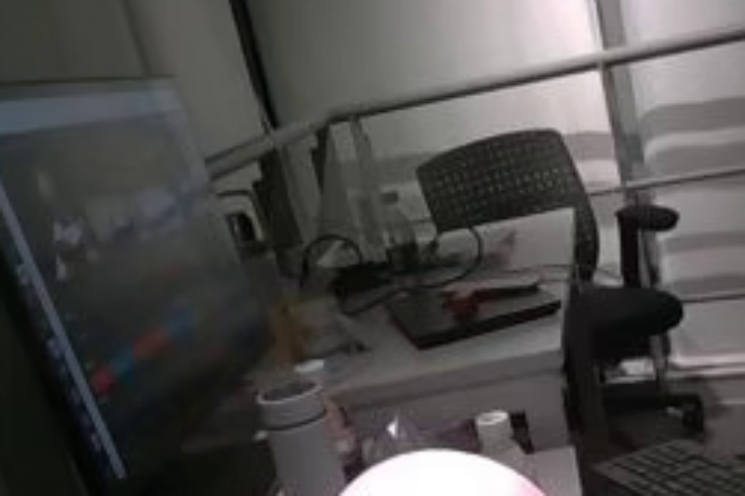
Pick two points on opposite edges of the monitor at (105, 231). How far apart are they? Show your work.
Physical size: about 35.9 cm
Edge pixels: (41, 83), (193, 431)
Size in the image = sqrt((193 - 41)^2 + (431 - 83)^2) = 380 px
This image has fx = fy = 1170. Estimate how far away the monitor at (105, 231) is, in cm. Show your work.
Distance = focal length * physical size / size in the image = 1170 * 35.9 / 380 = 110.5 cm
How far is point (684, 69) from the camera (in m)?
2.98
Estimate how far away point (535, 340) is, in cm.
156.2
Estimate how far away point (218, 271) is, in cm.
142.7
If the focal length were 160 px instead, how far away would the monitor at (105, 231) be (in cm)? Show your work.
Distance = focal length * physical size / size in the image = 160 * 35.9 / 380 = 15.1 cm
